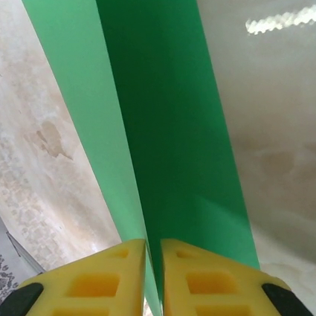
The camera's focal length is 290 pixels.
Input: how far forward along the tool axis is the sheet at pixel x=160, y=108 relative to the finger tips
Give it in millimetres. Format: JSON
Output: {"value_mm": 11}
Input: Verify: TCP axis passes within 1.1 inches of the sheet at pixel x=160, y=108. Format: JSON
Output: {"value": false}
